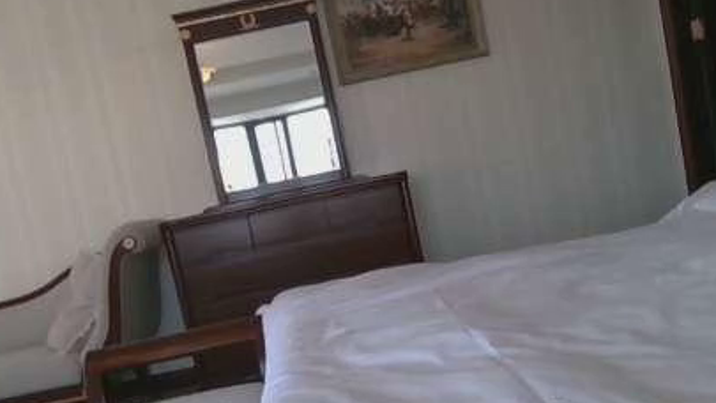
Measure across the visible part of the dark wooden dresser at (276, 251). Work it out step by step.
Physical span ≈ 113.7 cm
Edges: (173, 273), (415, 222)
Apparent span = √((415 − 173)² + (273 − 222)²) = 247 px
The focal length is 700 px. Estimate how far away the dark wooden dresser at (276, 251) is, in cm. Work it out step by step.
Depth = focal length × physical span / apparent span = 700 × 113.7 / 247 = 322.2 cm
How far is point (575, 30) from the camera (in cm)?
369.9
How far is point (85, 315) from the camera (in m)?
3.07
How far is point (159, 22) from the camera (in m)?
3.56
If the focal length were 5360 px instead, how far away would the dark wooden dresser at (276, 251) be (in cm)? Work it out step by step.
Depth = focal length × physical span / apparent span = 5360 × 113.7 / 247 = 2467.3 cm
